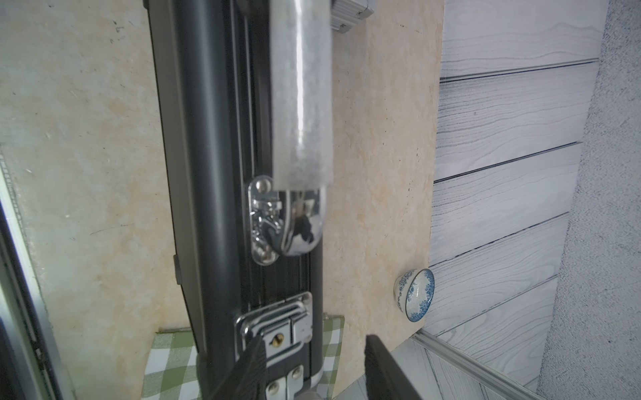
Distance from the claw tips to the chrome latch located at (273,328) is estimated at 20 mm.
